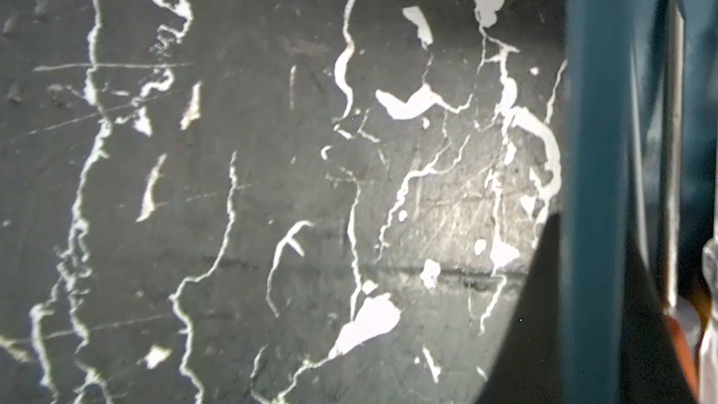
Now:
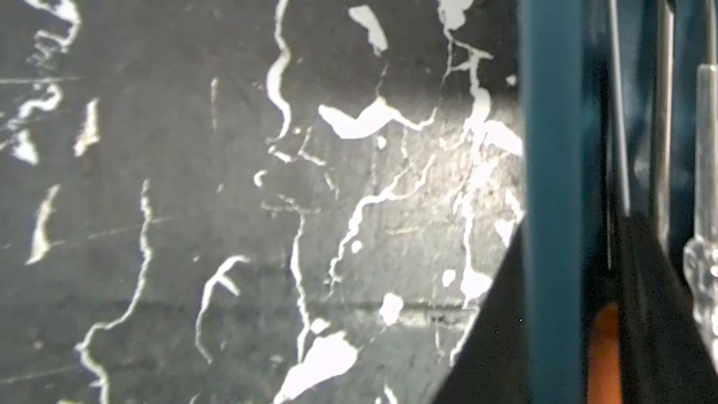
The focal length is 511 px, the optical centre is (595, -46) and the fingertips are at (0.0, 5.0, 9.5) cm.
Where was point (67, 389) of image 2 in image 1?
[160, 335]
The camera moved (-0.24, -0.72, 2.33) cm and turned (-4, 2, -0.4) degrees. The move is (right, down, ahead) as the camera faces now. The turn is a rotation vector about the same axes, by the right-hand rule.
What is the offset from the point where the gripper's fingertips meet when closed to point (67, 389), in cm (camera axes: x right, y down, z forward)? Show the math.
Same point in image 1: (160, 335)
Lens distortion: small
With the camera's turn undone = (160, 335) rotated by (4, -2, 0.4) degrees = (148, 289)
Parallax in y = 289 − 389 = -100 px
Pixels from centre = 289 − (-46) = 335 px
Depth = (focal length × move down − pixels from centre × move ahead) / parallax = (511 × (-0.72) − 335 × 2.33) / (-100) = (-367.92 − 780.55) / (-100) = -1148.47 / (-100) = 11.5 cm
Right of the camera ≈ -11.9 cm
Down from the camera ≈ 9.2 cm
From the fingertips = (right, down, depth) − fingertips = (-11.9, 9.2, 11.5) − (0.0, 5.0, 9.5) = (-11.9, 4.2, 2.0) cm
Between the fingers? no
